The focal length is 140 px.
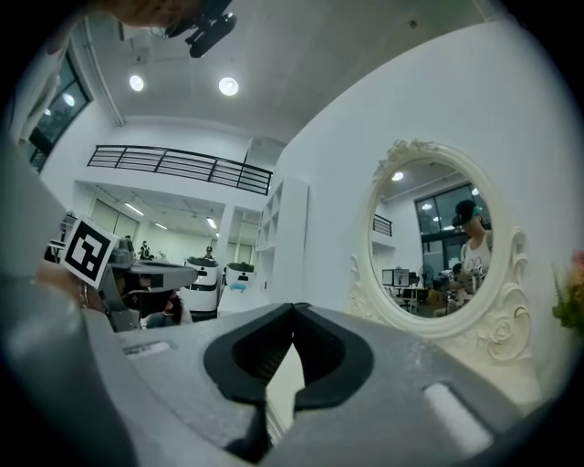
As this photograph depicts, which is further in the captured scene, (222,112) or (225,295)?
(222,112)

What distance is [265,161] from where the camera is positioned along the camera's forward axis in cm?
415.6

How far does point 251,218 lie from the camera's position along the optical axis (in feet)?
12.82

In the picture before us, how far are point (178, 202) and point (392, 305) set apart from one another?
4.55 m

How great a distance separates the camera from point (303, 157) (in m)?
1.67

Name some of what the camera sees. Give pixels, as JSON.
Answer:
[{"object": "mirror", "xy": [447, 247]}]

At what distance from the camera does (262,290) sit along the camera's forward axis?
1.47 meters

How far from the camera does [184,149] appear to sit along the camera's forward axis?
3037 mm

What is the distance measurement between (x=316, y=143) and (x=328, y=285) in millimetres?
1456

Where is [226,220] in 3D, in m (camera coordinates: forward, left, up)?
(3.013, 1.528, 0.297)

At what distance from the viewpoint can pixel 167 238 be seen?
13.503 ft

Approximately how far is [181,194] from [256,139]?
3.01 meters

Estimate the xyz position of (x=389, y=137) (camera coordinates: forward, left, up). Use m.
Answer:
(0.532, -0.495, 0.491)

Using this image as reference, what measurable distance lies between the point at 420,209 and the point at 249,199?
3.43m

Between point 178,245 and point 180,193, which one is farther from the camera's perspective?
point 178,245

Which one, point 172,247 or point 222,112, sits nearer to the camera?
point 222,112

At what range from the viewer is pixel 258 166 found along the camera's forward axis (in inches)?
157.19

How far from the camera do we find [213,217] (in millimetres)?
3990
